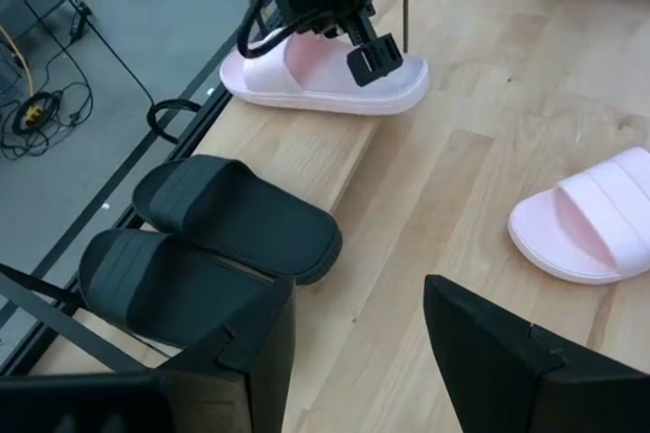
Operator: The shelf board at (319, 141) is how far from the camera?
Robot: 44.1 cm
